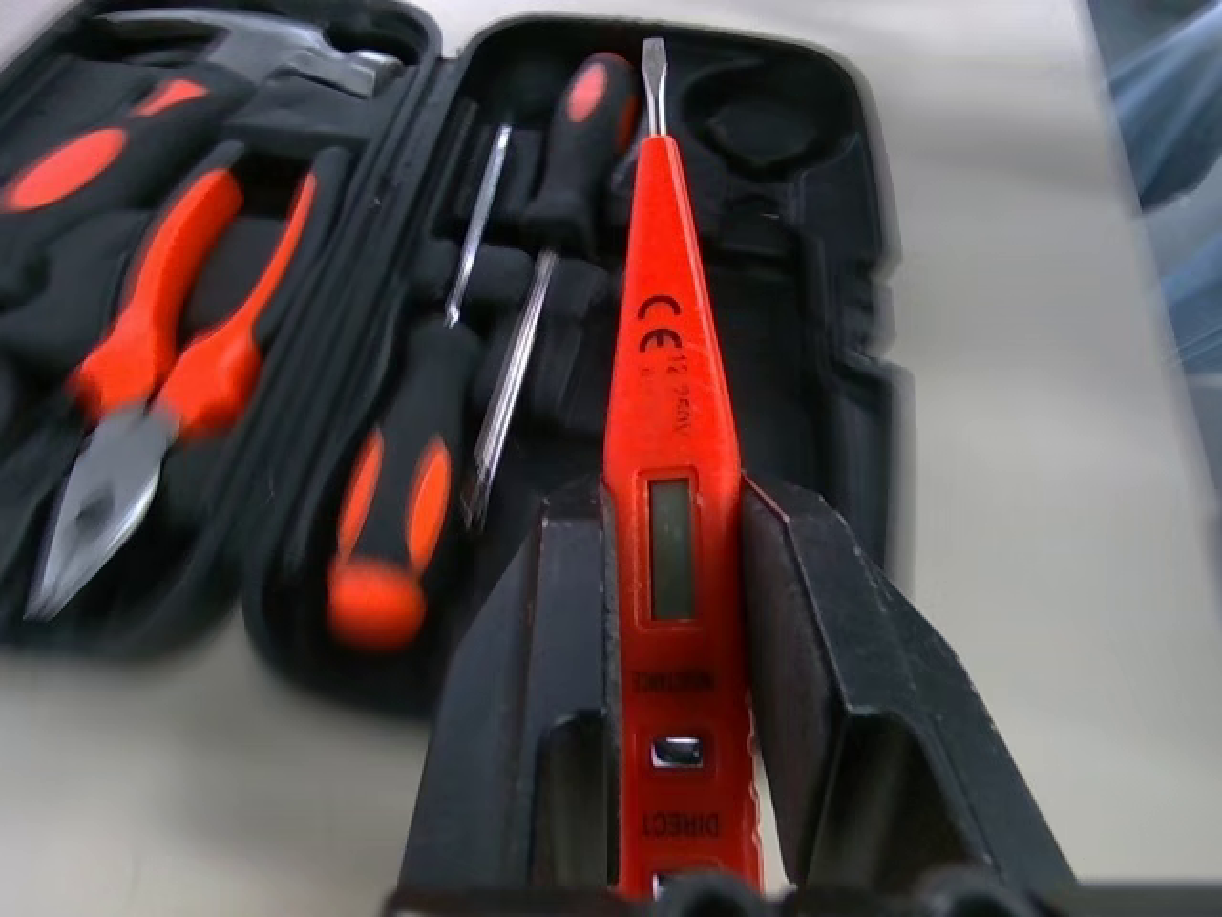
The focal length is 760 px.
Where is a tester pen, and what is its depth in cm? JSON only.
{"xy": [657, 440], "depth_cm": 9.6}
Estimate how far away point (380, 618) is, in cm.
16.2
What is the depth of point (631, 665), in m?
0.085
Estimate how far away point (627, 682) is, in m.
0.086
